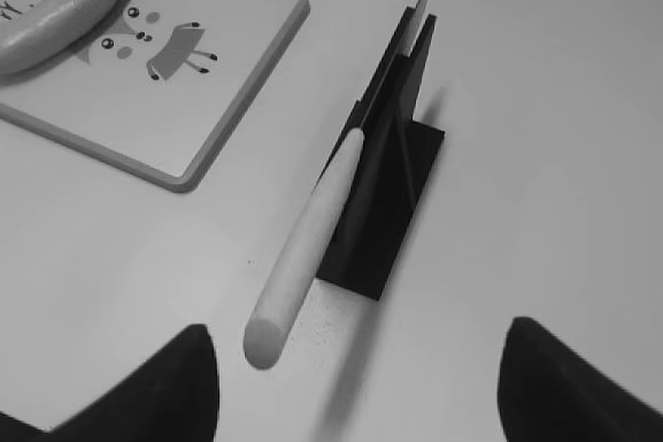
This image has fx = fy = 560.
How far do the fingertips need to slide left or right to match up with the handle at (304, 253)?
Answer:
2.4 centimetres to the left
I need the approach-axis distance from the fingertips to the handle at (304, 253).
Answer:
13.3 centimetres
